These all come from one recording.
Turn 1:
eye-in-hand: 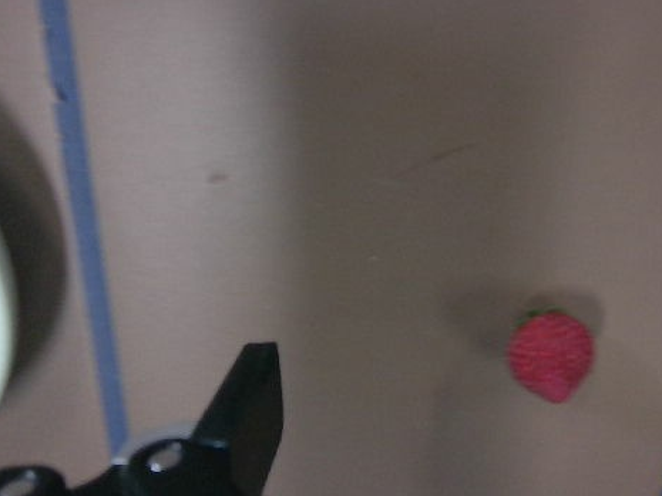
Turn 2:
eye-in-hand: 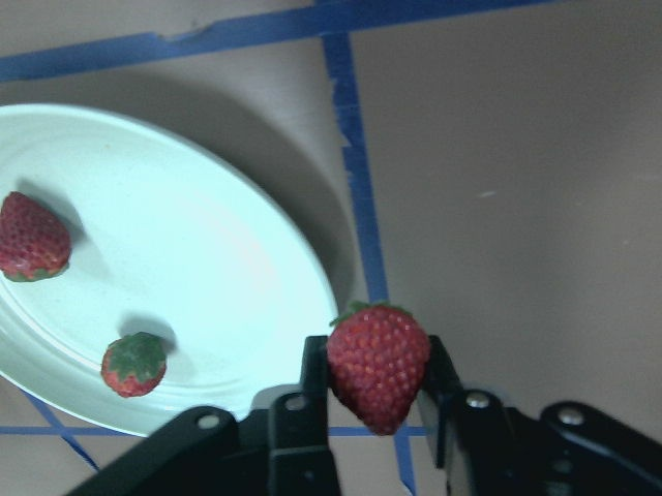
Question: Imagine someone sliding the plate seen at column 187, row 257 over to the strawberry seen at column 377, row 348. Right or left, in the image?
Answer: right

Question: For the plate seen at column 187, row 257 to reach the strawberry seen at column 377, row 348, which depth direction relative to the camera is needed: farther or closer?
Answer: closer

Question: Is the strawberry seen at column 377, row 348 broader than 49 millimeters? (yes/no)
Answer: no

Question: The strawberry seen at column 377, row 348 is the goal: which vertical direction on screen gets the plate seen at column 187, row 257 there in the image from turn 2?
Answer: down

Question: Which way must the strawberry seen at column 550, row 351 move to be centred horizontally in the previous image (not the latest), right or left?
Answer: left

